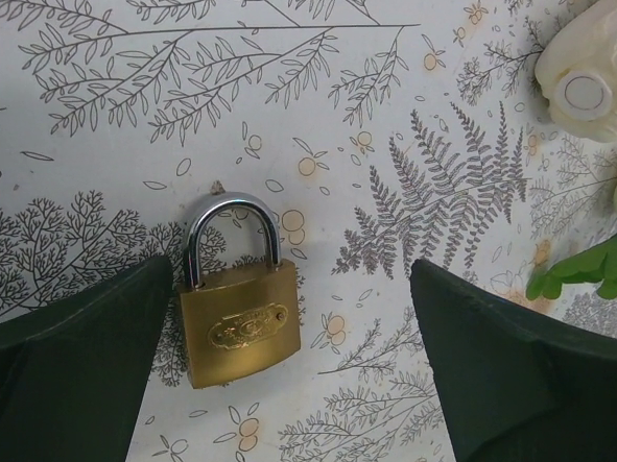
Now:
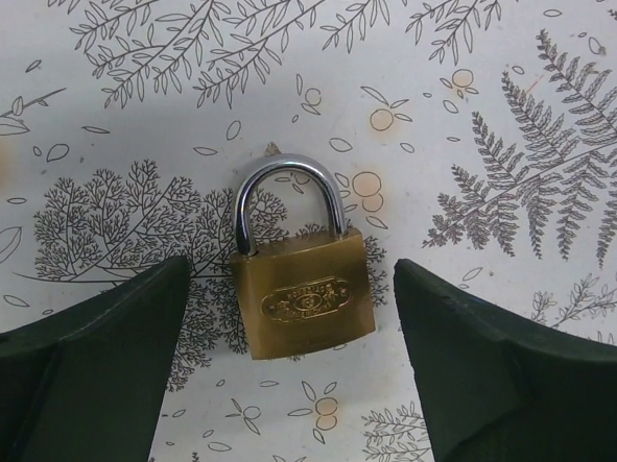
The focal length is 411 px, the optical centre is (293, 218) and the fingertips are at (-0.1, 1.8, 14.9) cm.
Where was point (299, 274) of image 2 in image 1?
[245, 302]
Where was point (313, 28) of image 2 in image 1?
[259, 84]
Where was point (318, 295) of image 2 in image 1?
[261, 320]
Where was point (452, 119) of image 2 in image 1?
[356, 170]
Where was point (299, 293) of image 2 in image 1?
[244, 320]
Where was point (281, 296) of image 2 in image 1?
[228, 324]
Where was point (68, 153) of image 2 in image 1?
out of view
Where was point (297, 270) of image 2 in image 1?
[243, 299]
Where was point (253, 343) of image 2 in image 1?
[195, 372]
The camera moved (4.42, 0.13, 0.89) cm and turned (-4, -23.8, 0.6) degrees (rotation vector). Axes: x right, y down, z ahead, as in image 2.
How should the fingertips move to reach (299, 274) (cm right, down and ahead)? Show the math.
In image 1: (245, 302)
Lens distortion: small
Without the rotation = (245, 302) rotated by (4, 23.8, -0.6) degrees = (420, 274)
Parallax in x = 420 - 299 = 121 px
Pixels from centre = 420 - 293 = 127 px
Depth = (focal length * move right - pixels from centre * move ahead) / parallax = (411 * 4.42 - 127 * 0.89) / 121 = (1816.62 - 113.03) / 121 = 1703.59 / 121 = 14.1 cm
Right of the camera = (x - centre x) * depth / focal length = (299 - 293) * 14.1 / 411 = 0.2 cm
Down from the camera = (y - centre y) * depth / focal length = (274 - 218) * 14.1 / 411 = 1.9 cm
Offset = (right, down, depth) - fingertips = (0.2, 1.9, 14.1) - (-0.1, 1.8, 14.9) = (0.3, 0.1, -0.8) cm
Would the fingertips close on that exact spot? yes
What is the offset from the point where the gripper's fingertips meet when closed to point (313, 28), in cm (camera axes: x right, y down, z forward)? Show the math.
In image 1: (259, 84)
Lens distortion: small
Without the rotation = (259, 84) rotated by (4, 23.8, -0.6) degrees = (435, 42)
Parallax in x = 435 - 313 = 122 px
Pixels from centre = 435 - 293 = 142 px
Depth = (focal length * move right - pixels from centre * move ahead) / parallax = (411 * 4.42 - 142 * 0.89) / 122 = (1816.62 - 126.38) / 122 = 1690.24 / 122 = 13.9 cm
Right of the camera = (x - centre x) * depth / focal length = (313 - 293) * 13.9 / 411 = 0.7 cm
Down from the camera = (y - centre y) * depth / focal length = (28 - 218) * 13.9 / 411 = -6.4 cm
Offset = (right, down, depth) - fingertips = (0.7, -6.4, 13.9) - (-0.1, 1.8, 14.9) = (0.8, -8.2, -1.0) cm
Would the fingertips close on that exact spot? no
